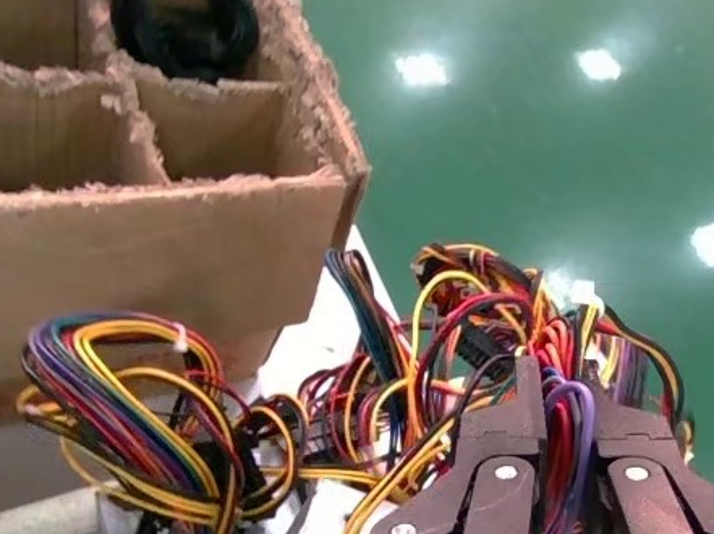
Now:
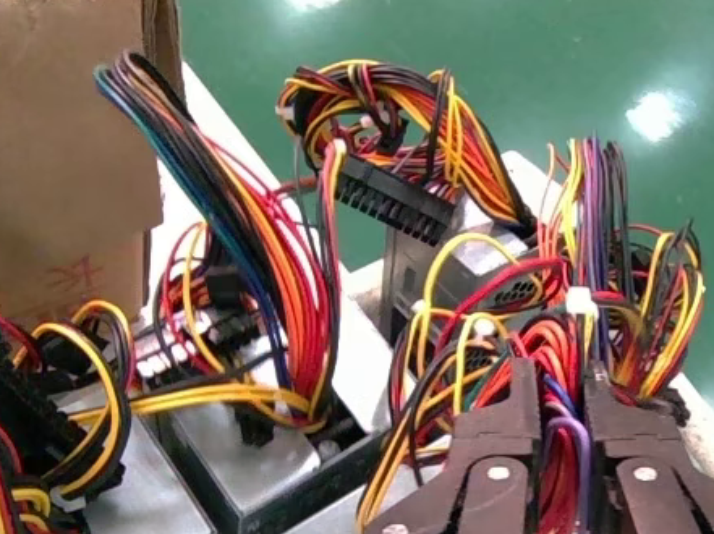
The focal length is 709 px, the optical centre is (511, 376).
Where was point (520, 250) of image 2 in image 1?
hidden
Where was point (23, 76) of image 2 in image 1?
[261, 230]
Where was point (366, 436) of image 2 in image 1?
hidden
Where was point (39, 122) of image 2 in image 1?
[259, 254]
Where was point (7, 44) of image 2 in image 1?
[259, 212]
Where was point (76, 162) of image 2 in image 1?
[270, 279]
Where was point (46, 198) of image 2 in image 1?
[243, 298]
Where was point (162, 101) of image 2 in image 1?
[360, 287]
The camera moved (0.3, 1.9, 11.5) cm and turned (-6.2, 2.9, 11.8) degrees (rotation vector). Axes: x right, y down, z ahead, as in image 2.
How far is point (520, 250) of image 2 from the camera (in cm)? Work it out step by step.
In image 1: hidden, so can't triangulate
Depth by eye ≈ 31.1 cm
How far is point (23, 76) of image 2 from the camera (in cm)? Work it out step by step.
In image 1: (261, 230)
Lens distortion: small
Without the rotation = (261, 230) rotated by (6.2, -2.9, -11.8) degrees = (179, 206)
Shift in x = 179 - 23 = 156 px
Pixels from centre = 179 - 511 = -332 px
Depth = (focal length * move right - pixels from centre * move ahead) / shift = (709 * 0.3 - (-332) * 11.5) / 156 = (212.7 - (-3818)) / 156 = 4030.7 / 156 = 25.8 cm
